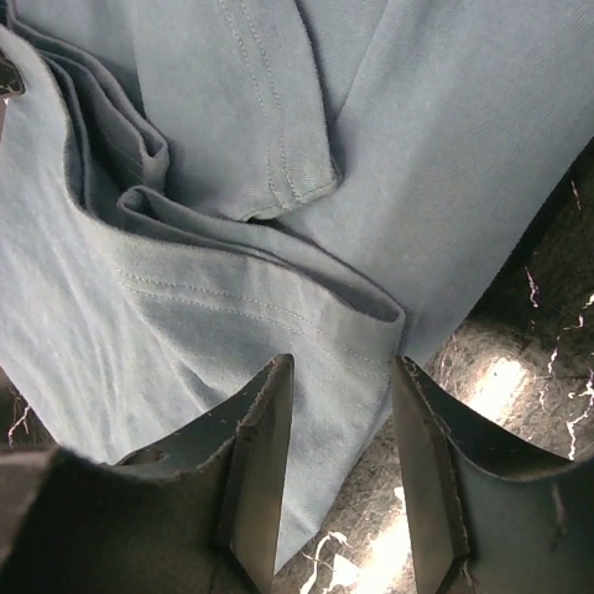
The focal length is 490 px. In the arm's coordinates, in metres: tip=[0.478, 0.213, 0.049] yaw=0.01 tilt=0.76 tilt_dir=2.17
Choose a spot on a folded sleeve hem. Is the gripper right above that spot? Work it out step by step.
Folded sleeve hem: at (360, 324)
Going straight down, the gripper lands at: (353, 356)
Offset right in the image ≈ 0.004 m
Offset up in the image ≈ 0.011 m
Image right, in the arm's axes = (cos(yaw), sin(yaw)) = (cos(0.01), sin(0.01)) = (1.000, 0.010)
Image up, in the arm's axes = (-sin(yaw), cos(yaw)) = (-0.010, 1.000)
Move = offset right · image right + offset up · image up = 0.004 · (1.000, 0.010) + 0.011 · (-0.010, 1.000) = (0.004, 0.011) m
Goal = tip + move = (0.478, 0.213) + (0.004, 0.011) = (0.482, 0.224) m
Length of the move = √(0.004² + 0.011²) = 0.012 m
Lined up (within 0.02 m)? 0.012 < 0.02, so yes
